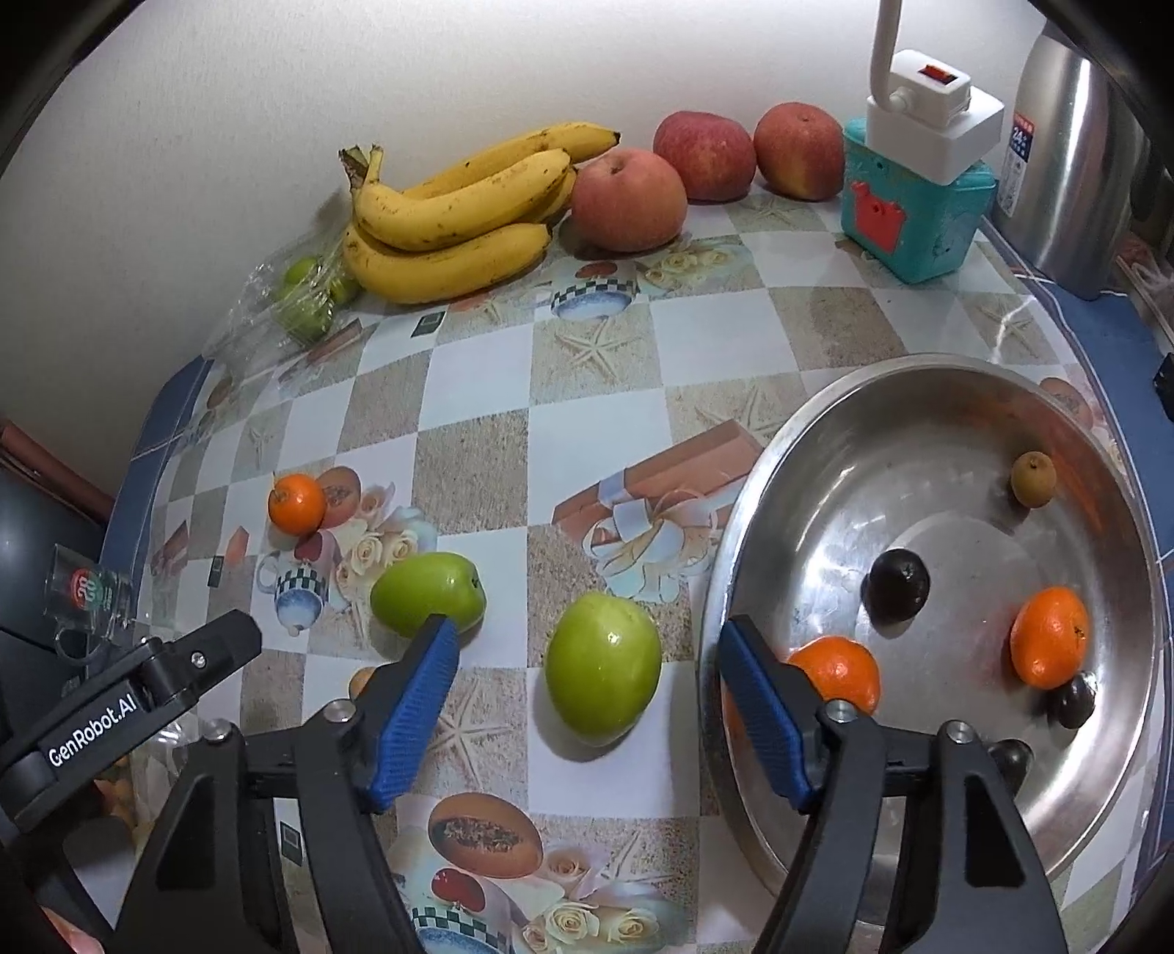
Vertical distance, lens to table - 0.174 m
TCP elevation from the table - 0.045 m
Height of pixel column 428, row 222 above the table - 0.055 m
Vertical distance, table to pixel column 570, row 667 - 0.032 m
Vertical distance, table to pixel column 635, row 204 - 0.039 m
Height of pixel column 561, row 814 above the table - 0.000 m
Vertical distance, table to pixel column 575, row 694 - 0.030 m
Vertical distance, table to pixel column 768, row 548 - 0.019 m
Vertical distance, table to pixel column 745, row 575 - 0.026 m
